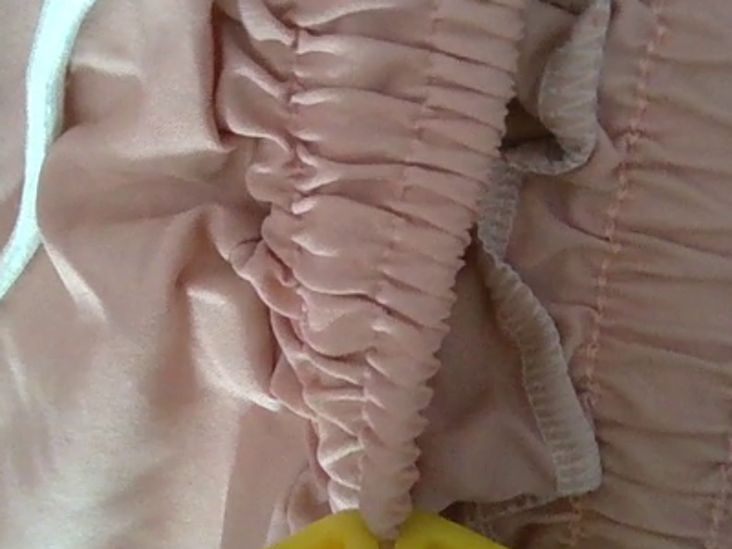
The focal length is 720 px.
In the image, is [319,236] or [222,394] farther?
[222,394]

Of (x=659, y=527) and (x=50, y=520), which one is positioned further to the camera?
(x=50, y=520)

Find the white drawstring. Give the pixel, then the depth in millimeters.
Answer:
[37,152], 128 millimeters

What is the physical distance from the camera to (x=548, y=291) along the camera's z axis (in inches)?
4.14

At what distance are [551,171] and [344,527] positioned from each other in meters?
0.05

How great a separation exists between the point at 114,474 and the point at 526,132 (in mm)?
101

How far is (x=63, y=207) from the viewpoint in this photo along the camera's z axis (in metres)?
0.12

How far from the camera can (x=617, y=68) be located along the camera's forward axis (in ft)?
0.31

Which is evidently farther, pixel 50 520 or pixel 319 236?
pixel 50 520

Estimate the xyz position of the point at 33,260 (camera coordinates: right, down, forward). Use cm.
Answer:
(-6.7, -0.3, 14.5)

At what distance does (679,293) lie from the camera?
9.9cm

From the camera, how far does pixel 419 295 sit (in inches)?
3.53

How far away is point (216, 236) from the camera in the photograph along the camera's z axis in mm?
119

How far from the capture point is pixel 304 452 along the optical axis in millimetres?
127

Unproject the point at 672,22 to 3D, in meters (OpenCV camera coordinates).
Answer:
(0.039, -0.032, 0.090)

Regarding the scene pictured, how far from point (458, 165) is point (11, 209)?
3.86 inches

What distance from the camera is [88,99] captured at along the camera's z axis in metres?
0.12
